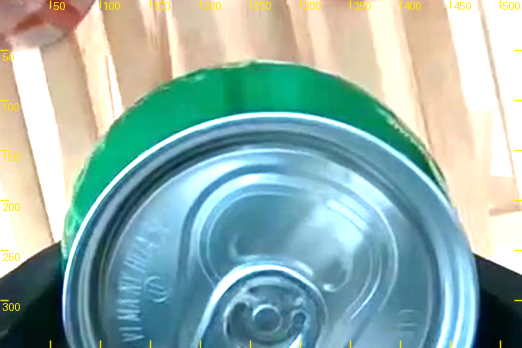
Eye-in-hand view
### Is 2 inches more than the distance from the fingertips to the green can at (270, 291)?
Yes

